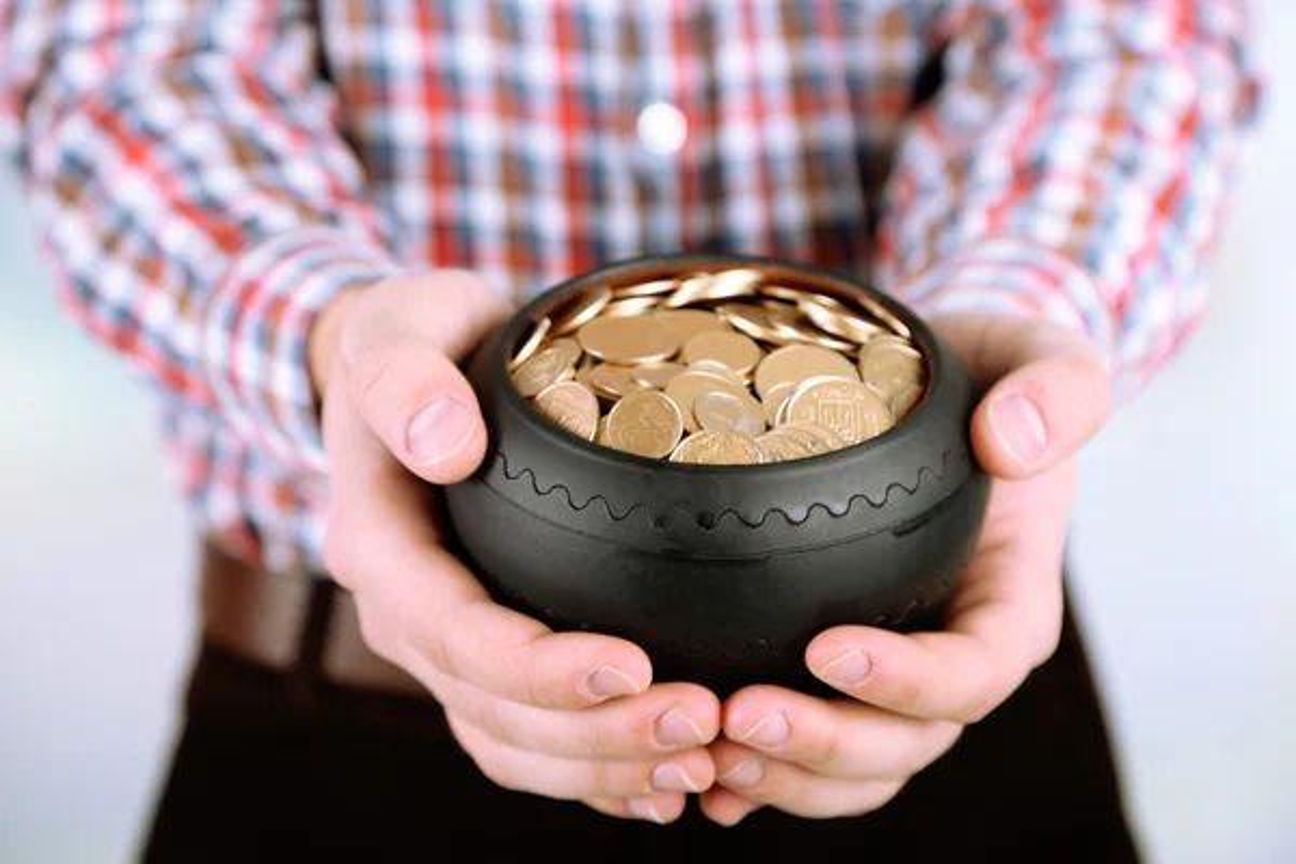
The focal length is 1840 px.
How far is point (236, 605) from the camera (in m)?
0.699
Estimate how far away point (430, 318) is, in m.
0.528
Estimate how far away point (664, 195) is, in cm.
71.2
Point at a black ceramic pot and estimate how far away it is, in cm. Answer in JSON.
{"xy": [722, 523], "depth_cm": 45.0}
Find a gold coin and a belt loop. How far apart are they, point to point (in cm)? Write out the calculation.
Gold coin: at (802, 366), depth ≈ 49.0 cm
Belt loop: at (312, 649), depth ≈ 67.8 cm
Difference across the image ≈ 19.1 cm
Depth difference = 67.8 - 49.0 = 18.8 cm
Straight-line distance = sqrt(difference across the image^2 + depth difference^2) = sqrt(19.1^2 + 18.8^2) = 26.8 cm
